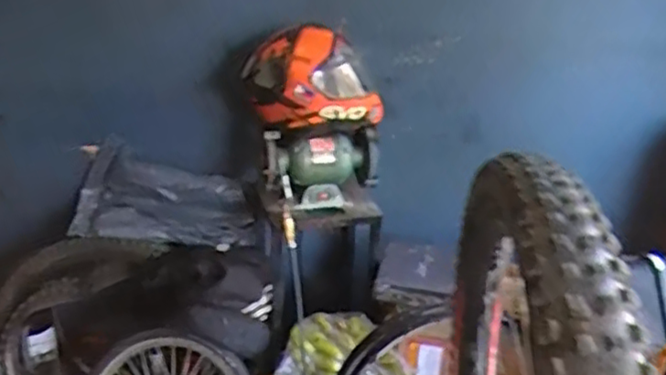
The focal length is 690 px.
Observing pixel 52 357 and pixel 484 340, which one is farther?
pixel 52 357

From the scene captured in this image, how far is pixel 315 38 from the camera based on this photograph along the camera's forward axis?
5.382ft

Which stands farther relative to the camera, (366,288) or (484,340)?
(366,288)

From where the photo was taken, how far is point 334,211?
6.037 ft

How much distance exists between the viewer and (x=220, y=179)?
1999 mm

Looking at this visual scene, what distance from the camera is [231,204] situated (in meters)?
1.995

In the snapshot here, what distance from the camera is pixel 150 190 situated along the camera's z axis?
1935 mm

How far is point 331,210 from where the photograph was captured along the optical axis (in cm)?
183.2

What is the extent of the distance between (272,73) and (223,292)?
0.583 m

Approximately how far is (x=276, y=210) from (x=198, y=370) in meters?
0.480

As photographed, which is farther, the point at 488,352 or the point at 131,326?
the point at 131,326

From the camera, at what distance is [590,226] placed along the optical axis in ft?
1.509

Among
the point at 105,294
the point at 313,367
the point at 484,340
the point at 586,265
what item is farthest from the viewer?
the point at 105,294

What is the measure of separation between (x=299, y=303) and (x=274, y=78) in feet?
2.032

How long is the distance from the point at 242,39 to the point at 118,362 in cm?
91.3

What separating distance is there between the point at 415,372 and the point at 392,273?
26.4 cm

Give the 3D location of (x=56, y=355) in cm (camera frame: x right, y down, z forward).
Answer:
(-84.4, 51.2, 210.5)

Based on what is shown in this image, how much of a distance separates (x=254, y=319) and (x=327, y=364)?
0.225 m

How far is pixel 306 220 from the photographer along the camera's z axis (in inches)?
70.17

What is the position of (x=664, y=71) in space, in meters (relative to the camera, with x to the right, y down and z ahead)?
(1.033, -0.360, 2.148)

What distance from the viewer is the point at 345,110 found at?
173.1 centimetres

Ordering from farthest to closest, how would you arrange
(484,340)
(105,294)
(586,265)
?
1. (105,294)
2. (484,340)
3. (586,265)

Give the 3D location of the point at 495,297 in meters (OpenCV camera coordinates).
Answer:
(0.200, 0.136, 0.849)
